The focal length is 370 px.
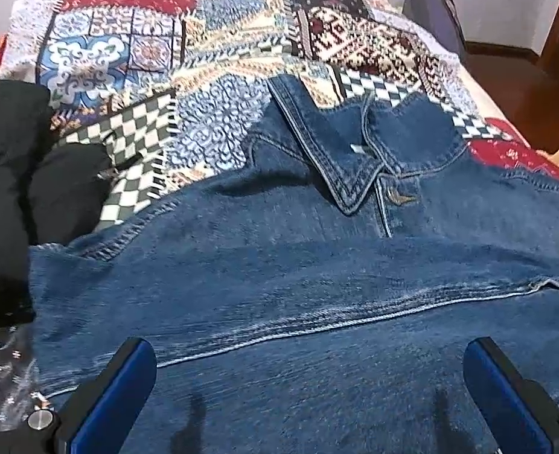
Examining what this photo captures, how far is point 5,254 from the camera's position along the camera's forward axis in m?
0.200

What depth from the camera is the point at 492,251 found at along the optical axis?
243 millimetres

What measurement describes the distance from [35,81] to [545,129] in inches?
69.68

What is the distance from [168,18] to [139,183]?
1.233 feet

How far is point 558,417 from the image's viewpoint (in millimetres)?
56

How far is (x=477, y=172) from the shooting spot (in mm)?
301

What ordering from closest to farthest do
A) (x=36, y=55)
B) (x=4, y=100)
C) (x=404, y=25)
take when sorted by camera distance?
(x=4, y=100)
(x=36, y=55)
(x=404, y=25)

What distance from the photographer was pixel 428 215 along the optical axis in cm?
26.0

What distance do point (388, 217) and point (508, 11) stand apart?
6.628 feet

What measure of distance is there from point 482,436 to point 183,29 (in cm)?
61.2

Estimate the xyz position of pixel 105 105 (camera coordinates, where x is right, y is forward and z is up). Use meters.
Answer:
(-0.196, 0.367, 0.136)

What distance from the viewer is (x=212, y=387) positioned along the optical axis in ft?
0.535

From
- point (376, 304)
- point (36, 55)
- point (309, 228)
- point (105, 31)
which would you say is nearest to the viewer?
point (376, 304)

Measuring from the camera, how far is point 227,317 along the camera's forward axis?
19.3 cm

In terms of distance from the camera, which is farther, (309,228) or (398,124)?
(398,124)

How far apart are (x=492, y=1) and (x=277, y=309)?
202.0cm

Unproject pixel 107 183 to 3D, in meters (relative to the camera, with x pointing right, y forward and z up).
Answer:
(-0.144, 0.285, 0.036)

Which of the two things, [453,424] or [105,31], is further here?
[105,31]

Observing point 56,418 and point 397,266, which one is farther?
point 397,266

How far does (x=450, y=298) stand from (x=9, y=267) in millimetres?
285

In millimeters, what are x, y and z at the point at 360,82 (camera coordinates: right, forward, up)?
(89, 388, 164)

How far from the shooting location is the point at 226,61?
38.5cm

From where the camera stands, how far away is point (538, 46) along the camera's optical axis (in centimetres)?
160.5
